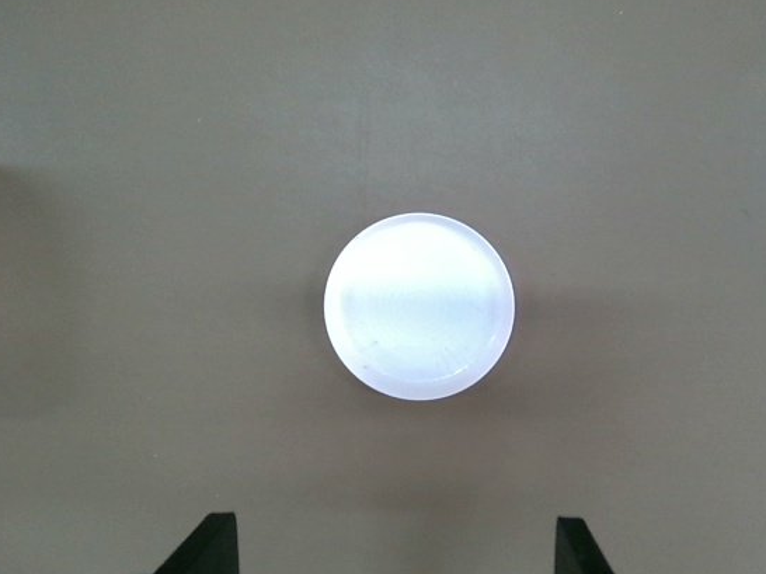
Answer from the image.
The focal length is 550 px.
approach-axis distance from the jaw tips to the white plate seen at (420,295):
385 millimetres
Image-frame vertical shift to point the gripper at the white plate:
up
